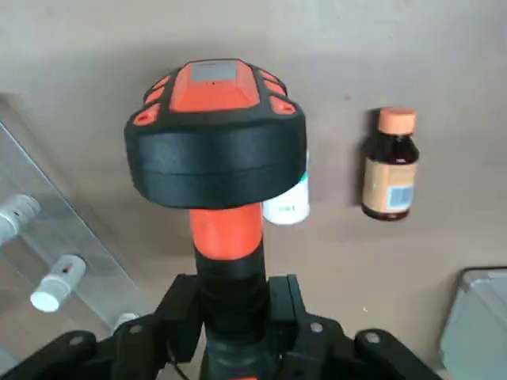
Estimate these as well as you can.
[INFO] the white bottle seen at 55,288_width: 3.0 cm
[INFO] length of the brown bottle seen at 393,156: 10.0 cm
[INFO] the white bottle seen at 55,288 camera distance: 31.0 cm
